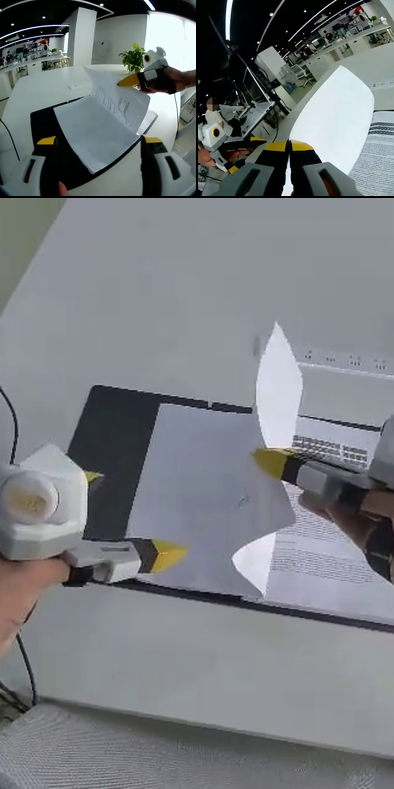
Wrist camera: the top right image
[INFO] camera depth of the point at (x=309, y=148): 0.09 m
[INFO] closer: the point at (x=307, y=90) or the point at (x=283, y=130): The point at (x=283, y=130)
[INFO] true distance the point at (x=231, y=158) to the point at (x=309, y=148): 0.27 m
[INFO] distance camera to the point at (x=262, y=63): 4.26 m
